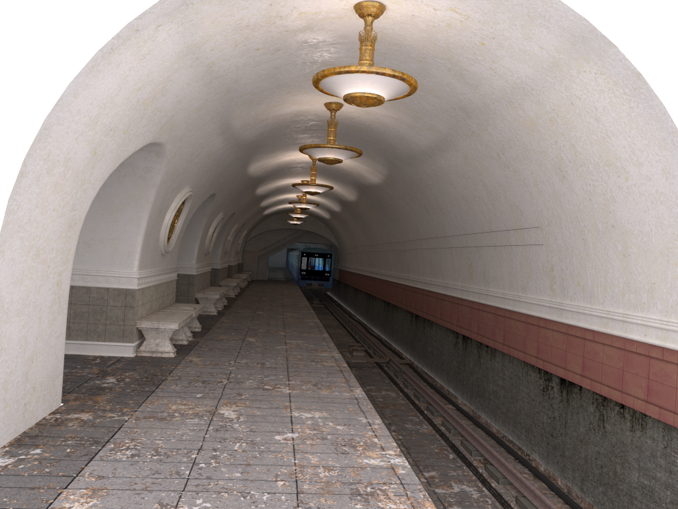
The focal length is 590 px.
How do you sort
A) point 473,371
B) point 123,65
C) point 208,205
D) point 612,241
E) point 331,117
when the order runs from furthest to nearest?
point 208,205, point 473,371, point 331,117, point 612,241, point 123,65

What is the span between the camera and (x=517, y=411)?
8764mm

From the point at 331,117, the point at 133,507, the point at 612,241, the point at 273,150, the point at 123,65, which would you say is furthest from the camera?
the point at 273,150

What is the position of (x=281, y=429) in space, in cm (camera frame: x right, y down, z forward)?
(-53, 160, 540)

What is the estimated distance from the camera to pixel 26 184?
4.33 metres

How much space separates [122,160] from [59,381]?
230 centimetres

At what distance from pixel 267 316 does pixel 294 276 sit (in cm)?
2601

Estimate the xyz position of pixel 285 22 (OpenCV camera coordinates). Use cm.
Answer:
(-52, -227, 575)

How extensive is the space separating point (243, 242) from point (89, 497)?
94.5 feet

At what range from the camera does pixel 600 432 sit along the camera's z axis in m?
6.54

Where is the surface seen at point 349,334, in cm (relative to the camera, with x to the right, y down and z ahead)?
(39, 287, 2110)

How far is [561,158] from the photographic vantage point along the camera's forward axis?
651 centimetres

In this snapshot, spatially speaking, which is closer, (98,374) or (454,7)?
(454,7)

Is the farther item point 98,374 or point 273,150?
point 273,150

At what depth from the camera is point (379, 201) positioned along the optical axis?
648 inches

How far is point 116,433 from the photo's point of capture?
4.97m

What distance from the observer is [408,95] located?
5.77m

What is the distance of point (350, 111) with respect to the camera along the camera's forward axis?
9.60 metres

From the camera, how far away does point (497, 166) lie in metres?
8.13

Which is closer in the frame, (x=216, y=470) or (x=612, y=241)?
(x=216, y=470)

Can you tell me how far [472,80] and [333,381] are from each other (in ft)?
13.3

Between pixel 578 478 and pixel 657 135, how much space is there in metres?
4.18

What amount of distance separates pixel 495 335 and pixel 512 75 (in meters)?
4.77
